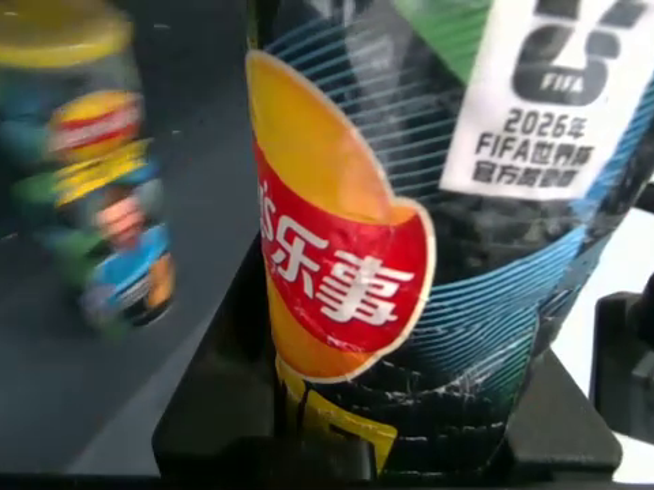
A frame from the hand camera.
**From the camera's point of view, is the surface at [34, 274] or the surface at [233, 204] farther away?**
The surface at [233, 204].

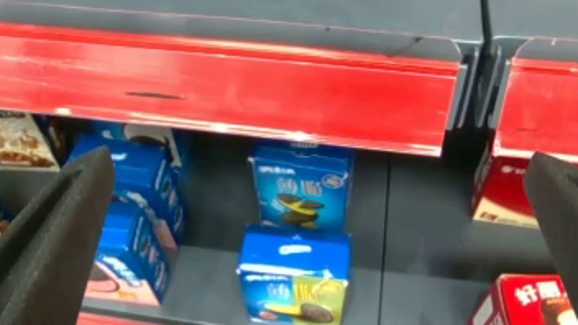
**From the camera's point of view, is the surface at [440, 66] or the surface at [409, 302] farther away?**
The surface at [409, 302].

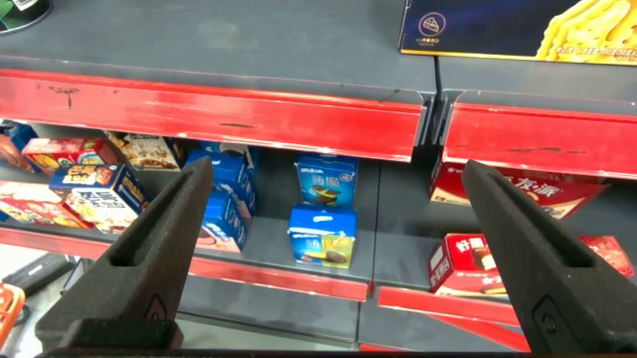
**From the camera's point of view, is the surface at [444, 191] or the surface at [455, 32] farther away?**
The surface at [444, 191].

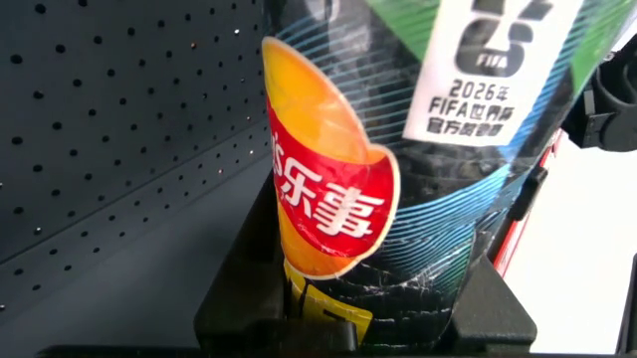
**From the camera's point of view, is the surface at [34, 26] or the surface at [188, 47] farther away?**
The surface at [188, 47].

